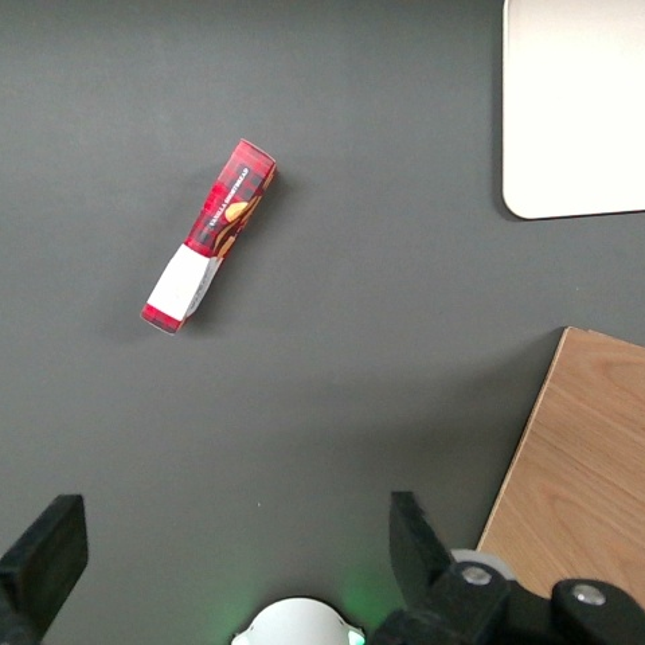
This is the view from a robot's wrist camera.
sideways and vertical correction to aim the gripper at the red cookie box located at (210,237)? [centimeters]
4.8 centimeters to the left; 8.4 centimeters up
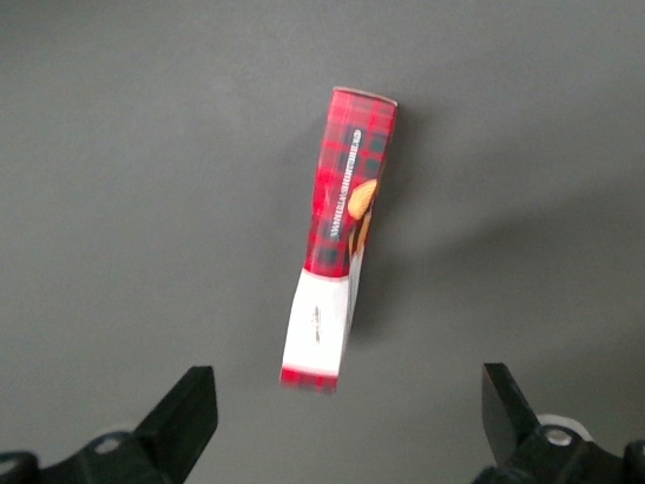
sideways and vertical correction to aim the gripper at the red cookie box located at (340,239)? [centimeters]
1.3 centimeters to the left; 1.8 centimeters up
